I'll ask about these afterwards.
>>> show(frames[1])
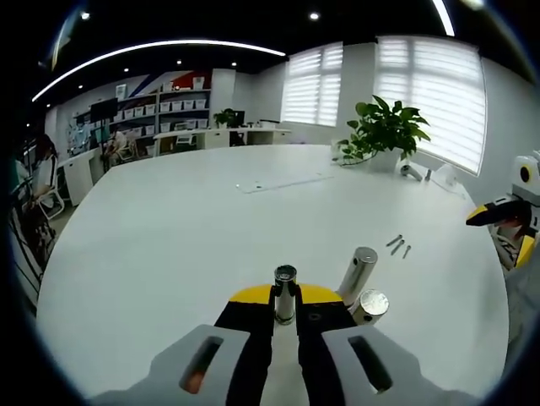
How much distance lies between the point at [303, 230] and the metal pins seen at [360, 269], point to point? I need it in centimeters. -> about 14.6 cm
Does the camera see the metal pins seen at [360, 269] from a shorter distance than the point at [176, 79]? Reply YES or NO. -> YES
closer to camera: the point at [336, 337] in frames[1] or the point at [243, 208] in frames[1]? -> the point at [336, 337] in frames[1]
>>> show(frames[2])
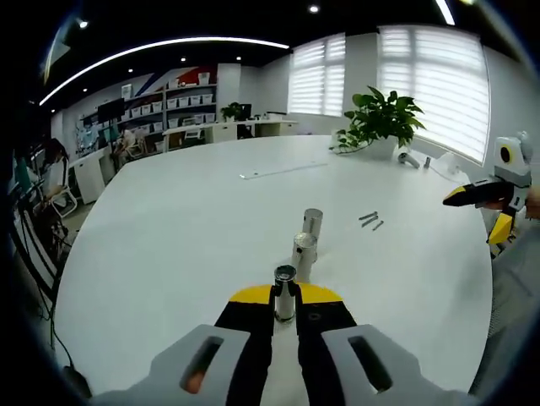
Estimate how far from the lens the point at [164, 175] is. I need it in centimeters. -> about 45.3 cm
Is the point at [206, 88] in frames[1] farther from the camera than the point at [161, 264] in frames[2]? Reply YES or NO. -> YES
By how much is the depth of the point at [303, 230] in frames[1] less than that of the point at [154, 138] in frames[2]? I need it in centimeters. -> 356.1 cm
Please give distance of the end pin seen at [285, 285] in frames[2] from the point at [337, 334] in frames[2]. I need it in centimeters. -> about 5.5 cm
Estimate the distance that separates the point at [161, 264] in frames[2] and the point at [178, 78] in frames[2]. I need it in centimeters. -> about 581.2 cm
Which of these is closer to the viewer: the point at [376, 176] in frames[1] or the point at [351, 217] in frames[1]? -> the point at [351, 217] in frames[1]
